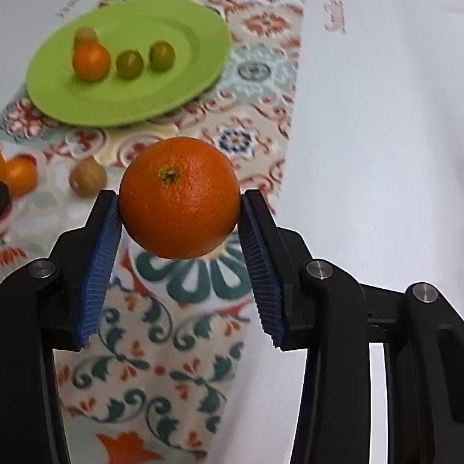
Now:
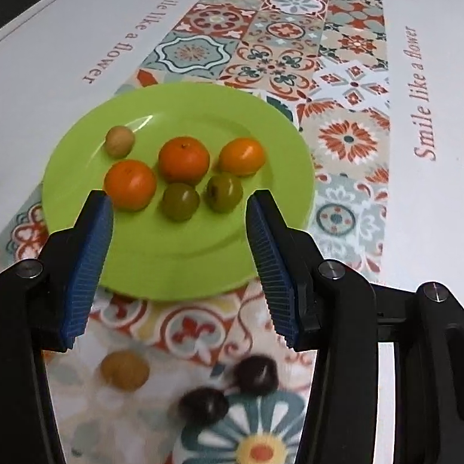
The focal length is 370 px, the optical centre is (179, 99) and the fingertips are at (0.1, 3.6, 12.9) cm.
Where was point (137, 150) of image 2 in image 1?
[98, 41]
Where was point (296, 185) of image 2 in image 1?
[218, 51]
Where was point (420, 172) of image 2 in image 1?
[330, 39]
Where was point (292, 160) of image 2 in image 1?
[216, 38]
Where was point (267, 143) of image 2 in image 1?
[198, 29]
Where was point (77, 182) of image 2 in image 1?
[54, 75]
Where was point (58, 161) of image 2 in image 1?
[37, 64]
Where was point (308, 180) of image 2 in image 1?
[228, 48]
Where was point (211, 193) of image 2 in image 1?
[150, 56]
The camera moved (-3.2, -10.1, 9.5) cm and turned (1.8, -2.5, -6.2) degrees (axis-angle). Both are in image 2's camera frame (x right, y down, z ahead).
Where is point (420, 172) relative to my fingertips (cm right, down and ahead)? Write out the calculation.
In image 1: (330, 39)
Lens distortion: too large to triangulate
Estimated depth ≈ 28.1 cm
Right of the camera ≈ 22.0 cm
Down from the camera ≈ 6.7 cm
Offset = (right, down, depth) - fingertips = (22.0, 6.7, 28.1) - (0.1, 3.6, 12.9) = (21.9, 3.1, 15.2) cm
If I closed now, would that point be between the fingertips? no
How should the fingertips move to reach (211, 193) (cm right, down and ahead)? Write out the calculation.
In image 1: (150, 56)
Lens distortion: small
With the camera's turn undone = (150, 56) rotated by (-1.8, 2.5, 6.2) degrees = (170, 66)
Shift in y = 66 - 193 = -127 px
Pixels from centre = 66 - 99 = -33 px
Depth = (focal length * move down - pixels from centre * move ahead) / shift = (370 * (-10.1) - (-33) * 9.5) / (-127) = (-3737 - (-313.5)) / (-127) = -3423.5 / (-127) = 27.0 cm
Right of the camera ≈ 2.4 cm
Down from the camera ≈ 7.0 cm
Offset = (right, down, depth) - fingertips = (2.4, 7.0, 27.0) - (0.1, 3.6, 12.9) = (2.3, 3.4, 14.1) cm
If I closed now, would that point be between the fingertips? no
